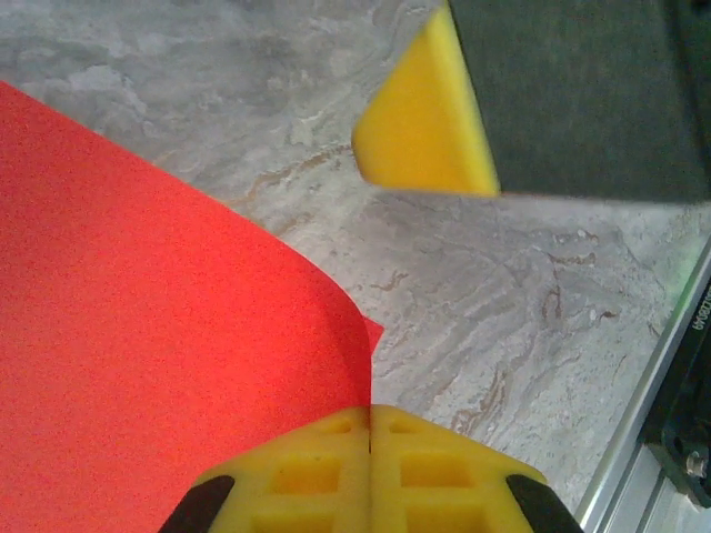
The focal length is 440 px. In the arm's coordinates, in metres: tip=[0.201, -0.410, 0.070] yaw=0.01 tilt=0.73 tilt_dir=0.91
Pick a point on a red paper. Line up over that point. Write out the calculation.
Red paper: pixel (171, 339)
Going straight down, the gripper lands at: (287, 393)
Offset right in the image ≈ -0.035 m
Offset up in the image ≈ 0.017 m
Image right, in the arm's axes = (cos(yaw), sin(yaw)) = (cos(0.01), sin(0.01)) = (1.000, 0.010)
Image up, in the arm's axes = (-sin(yaw), cos(yaw)) = (-0.010, 1.000)
Move = offset right × image right + offset up × image up = -0.035 × (1.000, 0.010) + 0.017 × (-0.010, 1.000) = (-0.035, 0.017) m
New position = tip + move = (0.201, -0.410) + (-0.035, 0.017) = (0.166, -0.393) m
Length of the move = √((-0.035)² + 0.017²) = 0.039 m
Lined up before moving (within 0.02 m)? 0.039 ≥ 0.02, so no
